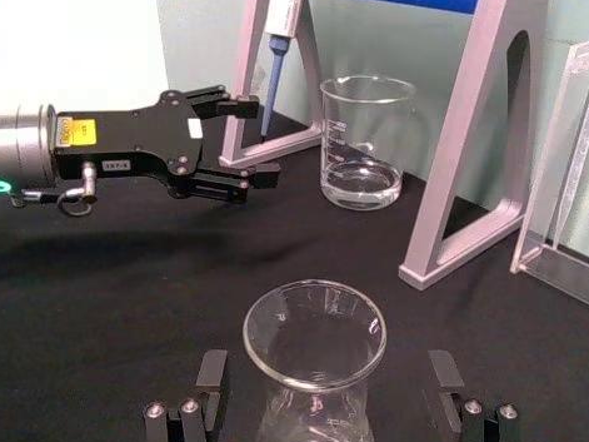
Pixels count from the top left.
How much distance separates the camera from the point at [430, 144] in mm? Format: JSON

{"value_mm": 541}

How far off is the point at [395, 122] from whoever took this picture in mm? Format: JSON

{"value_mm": 458}

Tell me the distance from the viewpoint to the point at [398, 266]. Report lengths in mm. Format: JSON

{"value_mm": 423}

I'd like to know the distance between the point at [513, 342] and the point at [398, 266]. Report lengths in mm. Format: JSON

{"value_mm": 112}

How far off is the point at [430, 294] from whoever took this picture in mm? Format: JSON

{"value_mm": 390}

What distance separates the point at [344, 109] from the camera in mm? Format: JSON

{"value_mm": 451}

